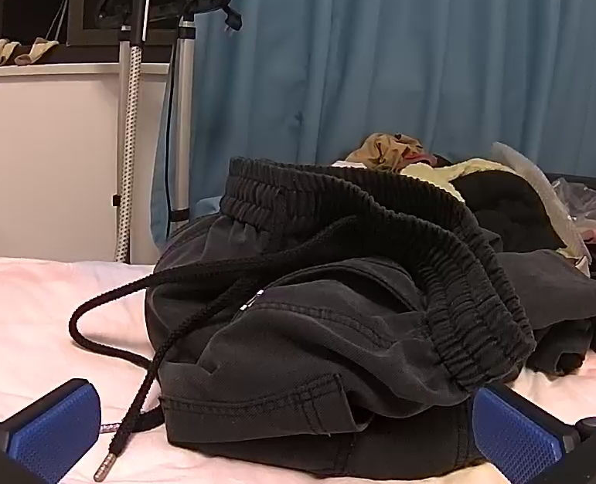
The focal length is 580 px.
Prompt: Judging by depth only, is the surface at (427, 349) nearer to the viewer than the surface at (435, 20)? (Y/N)
Response: Y

Prompt: How distant is the surface at (406, 321) from the surface at (239, 339) (millimetres)? Roughly is fine.
Response: I'd say 109 mm.

Prompt: The surface at (514, 336) or the surface at (89, 182): which one is farther away from the camera?
Response: The surface at (89, 182) is further.

Prompt: How far does the camera sit from the surface at (406, 321) (millimetres)? Roughly is fine.
Response: 375 mm, roughly.

Prompt: What distance separates the surface at (260, 441) from the camera (millimetres)? Roughly is fine.
Response: It's about 369 mm away.

